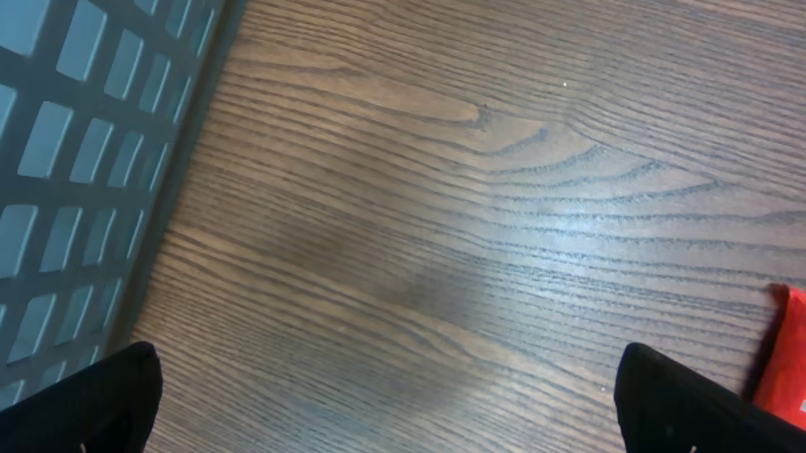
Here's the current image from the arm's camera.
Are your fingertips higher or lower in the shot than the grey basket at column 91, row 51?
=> lower
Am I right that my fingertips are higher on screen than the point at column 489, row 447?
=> yes
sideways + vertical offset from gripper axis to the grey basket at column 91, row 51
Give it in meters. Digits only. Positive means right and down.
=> [-0.101, -0.058]
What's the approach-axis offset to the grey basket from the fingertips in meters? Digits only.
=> 0.089
